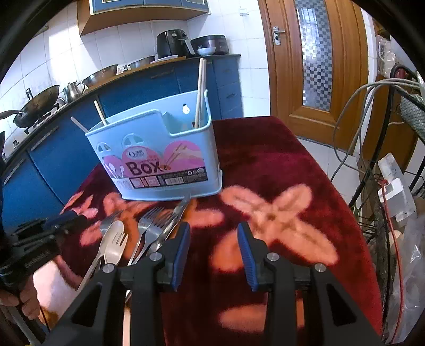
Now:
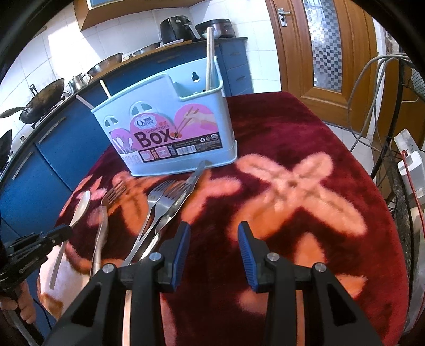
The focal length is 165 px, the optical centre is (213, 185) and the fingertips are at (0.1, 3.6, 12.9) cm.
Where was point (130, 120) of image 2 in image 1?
[123, 151]
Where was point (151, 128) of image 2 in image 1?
[142, 159]
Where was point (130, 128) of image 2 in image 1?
[122, 157]
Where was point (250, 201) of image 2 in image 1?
[231, 233]
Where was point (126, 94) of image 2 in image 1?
[119, 124]
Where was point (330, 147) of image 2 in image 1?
[311, 178]
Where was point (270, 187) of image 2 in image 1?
[250, 220]
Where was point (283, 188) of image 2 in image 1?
[262, 221]
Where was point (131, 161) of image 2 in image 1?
[122, 185]
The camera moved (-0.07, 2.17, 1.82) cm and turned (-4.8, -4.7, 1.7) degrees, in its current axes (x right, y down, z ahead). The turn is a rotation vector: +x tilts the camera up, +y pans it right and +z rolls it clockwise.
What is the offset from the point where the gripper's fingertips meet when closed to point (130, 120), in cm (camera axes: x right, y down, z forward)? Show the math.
Same point in image 1: (123, 151)
Lens distortion: too large to triangulate
Estimated depth ≈ 17.5 cm
Right of the camera ≈ -10.2 cm
Down from the camera ≈ -8.1 cm
From the fingertips = (right, down, depth) - fingertips = (-10.2, -8.1, 17.5) - (0.1, 3.6, 12.9) = (-10.3, -11.7, 4.6) cm
Between the fingers? no
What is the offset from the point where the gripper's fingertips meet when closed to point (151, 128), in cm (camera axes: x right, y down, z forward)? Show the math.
Same point in image 1: (142, 159)
Lens distortion: too large to triangulate
Estimated depth ≈ 18.0 cm
Right of the camera ≈ -7.4 cm
Down from the camera ≈ -6.9 cm
From the fingertips = (right, down, depth) - fingertips = (-7.4, -6.9, 18.0) - (0.1, 3.6, 12.9) = (-7.5, -10.5, 5.1) cm
Between the fingers? no
